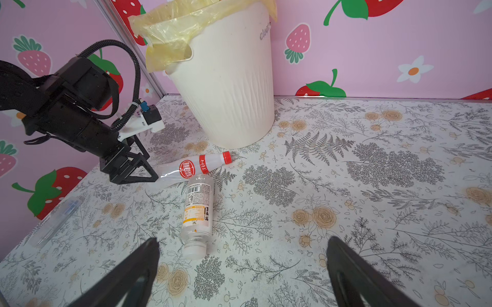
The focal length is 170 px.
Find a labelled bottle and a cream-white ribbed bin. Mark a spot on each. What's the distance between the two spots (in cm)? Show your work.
Labelled bottle: at (198, 203), depth: about 33.7 cm
Cream-white ribbed bin: at (223, 81), depth: about 32.8 cm
Offset in the image plane: about 22.4 cm
Depth offset = 33.7 - 32.8 = 0.9 cm
Straight-line distance = sqrt(offset in the image plane^2 + depth offset^2) = sqrt(22.4^2 + 0.9^2) = 22.4 cm
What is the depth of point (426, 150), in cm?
34.5
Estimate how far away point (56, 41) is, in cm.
52.6
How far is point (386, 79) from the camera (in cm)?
45.1
